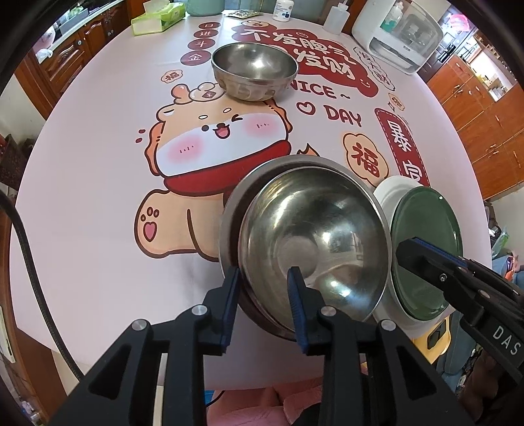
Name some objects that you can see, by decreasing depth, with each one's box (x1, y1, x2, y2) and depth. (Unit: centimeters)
1. stainless steel bowl: [211, 43, 298, 101], 21.9 cm
2. white plate: [373, 176, 441, 339], 21.8 cm
3. stainless steel bowl: [219, 155, 391, 339], 14.3 cm

